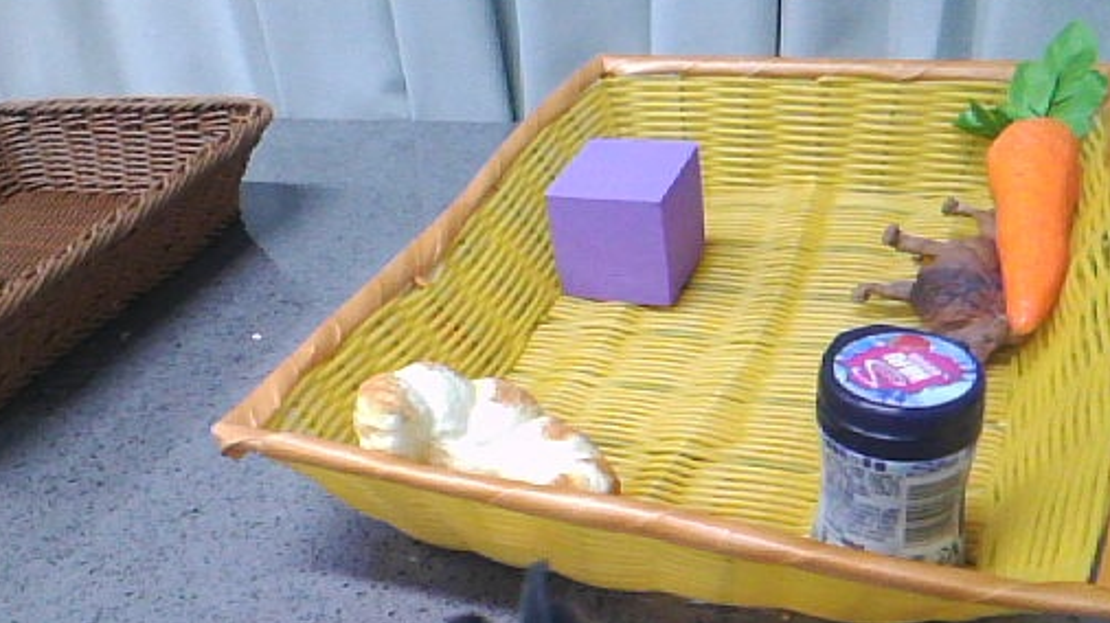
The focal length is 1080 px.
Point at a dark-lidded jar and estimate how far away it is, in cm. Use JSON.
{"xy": [898, 444], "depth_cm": 31.9}
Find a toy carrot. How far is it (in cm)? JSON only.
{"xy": [1034, 205], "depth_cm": 46.9}
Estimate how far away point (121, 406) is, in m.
0.526
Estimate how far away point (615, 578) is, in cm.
36.3
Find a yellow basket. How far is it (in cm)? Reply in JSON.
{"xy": [435, 492], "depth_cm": 34.6}
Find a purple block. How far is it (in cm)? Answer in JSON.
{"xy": [624, 218], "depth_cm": 50.9}
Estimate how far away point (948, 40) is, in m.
0.712
